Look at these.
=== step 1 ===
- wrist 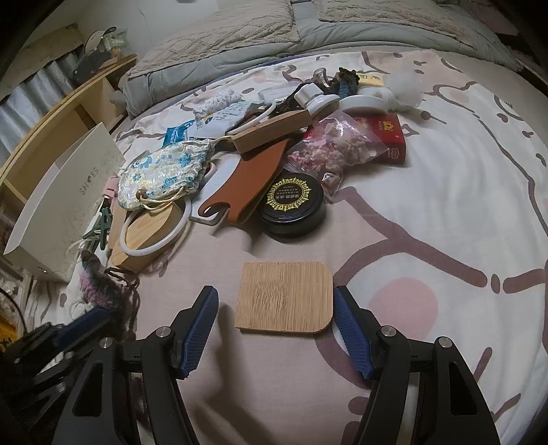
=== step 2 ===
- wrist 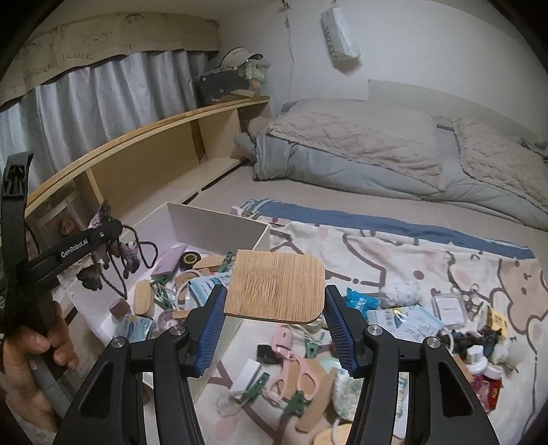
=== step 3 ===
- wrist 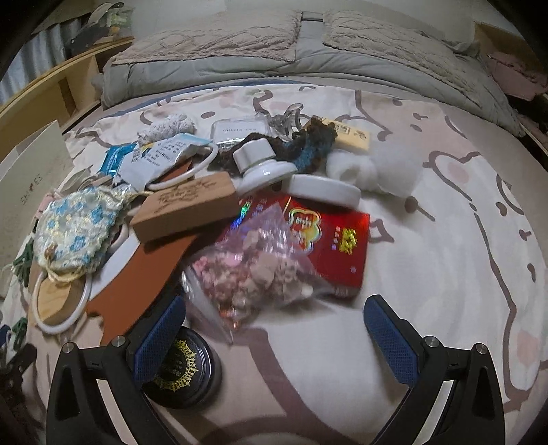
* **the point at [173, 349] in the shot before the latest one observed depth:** 0.063 meters
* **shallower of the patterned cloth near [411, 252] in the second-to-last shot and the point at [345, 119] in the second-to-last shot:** the patterned cloth near [411, 252] in the second-to-last shot
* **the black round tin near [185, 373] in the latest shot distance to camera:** 0.081 meters
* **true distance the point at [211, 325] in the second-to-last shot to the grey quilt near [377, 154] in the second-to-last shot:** 0.742 meters
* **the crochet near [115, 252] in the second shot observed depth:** 0.204 meters
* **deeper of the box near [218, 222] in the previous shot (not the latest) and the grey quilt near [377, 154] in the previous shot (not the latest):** the grey quilt
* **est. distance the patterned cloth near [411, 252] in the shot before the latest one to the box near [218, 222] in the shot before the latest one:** 0.404 meters
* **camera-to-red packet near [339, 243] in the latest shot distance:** 0.115 meters
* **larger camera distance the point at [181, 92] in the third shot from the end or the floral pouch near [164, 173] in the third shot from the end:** the point at [181, 92] in the third shot from the end
